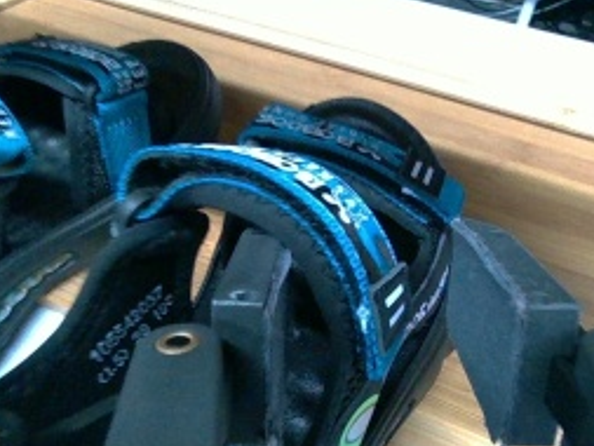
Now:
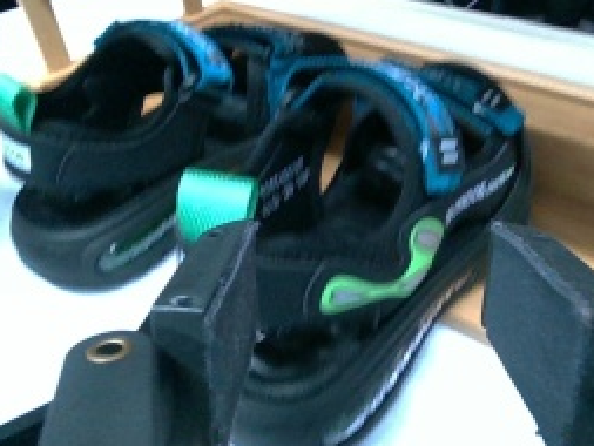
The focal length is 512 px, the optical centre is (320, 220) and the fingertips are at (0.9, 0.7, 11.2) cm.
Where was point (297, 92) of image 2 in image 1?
[145, 197]
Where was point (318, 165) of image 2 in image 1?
[186, 281]
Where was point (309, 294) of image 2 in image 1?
out of view
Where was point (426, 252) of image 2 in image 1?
[357, 439]
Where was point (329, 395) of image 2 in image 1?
out of view
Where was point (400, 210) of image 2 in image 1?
[330, 413]
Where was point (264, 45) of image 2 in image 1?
[83, 82]
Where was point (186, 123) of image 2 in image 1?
out of view
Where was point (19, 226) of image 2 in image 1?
out of view
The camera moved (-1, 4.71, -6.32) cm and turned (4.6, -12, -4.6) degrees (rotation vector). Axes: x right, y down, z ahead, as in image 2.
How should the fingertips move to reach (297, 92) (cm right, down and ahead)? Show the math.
In image 1: (145, 197)
Lens distortion: small
With the camera's turn undone = (145, 197) rotated by (-4.6, 12, 4.6) degrees = (259, 229)
Shift in y = 229 - 92 = 137 px
Pixels from centre = 229 - 220 = 9 px
Depth = (focal length * move down - pixels from centre * move ahead) / shift = (512 * 4.71 - 9 * (-6.32)) / 137 = (2411.52 - (-56.88)) / 137 = 2468.4 / 137 = 18.0 cm
Right of the camera = (x - centre x) * depth / focal length = (297 - 320) * 18.0 / 512 = -0.8 cm
Down from the camera = (y - centre y) * depth / focal length = (92 - 220) * 18.0 / 512 = -4.5 cm
Offset = (right, down, depth) - fingertips = (-0.8, -4.5, 18.0) - (0.9, 0.7, 11.2) = (-1.7, -5.2, 6.8) cm
Between the fingers? no
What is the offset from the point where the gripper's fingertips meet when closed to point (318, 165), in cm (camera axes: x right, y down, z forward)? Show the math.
In image 1: (186, 281)
Lens distortion: small
With the camera's turn undone = (186, 281) rotated by (-4.6, 12, 4.6) degrees = (289, 314)
Shift in y = 314 - 165 = 149 px
Pixels from centre = 314 - 220 = 94 px
Depth = (focal length * move down - pixels from centre * move ahead) / shift = (512 * 4.71 - 94 * (-6.32)) / 149 = (2411.52 - (-594.08)) / 149 = 3005.6 / 149 = 20.2 cm
Right of the camera = (x - centre x) * depth / focal length = (318 - 320) * 20.2 / 512 = -0.1 cm
Down from the camera = (y - centre y) * depth / focal length = (165 - 220) * 20.2 / 512 = -2.2 cm
Offset = (right, down, depth) - fingertips = (-0.1, -2.2, 20.2) - (0.9, 0.7, 11.2) = (-1.0, -2.9, 9.0) cm
Between the fingers? no
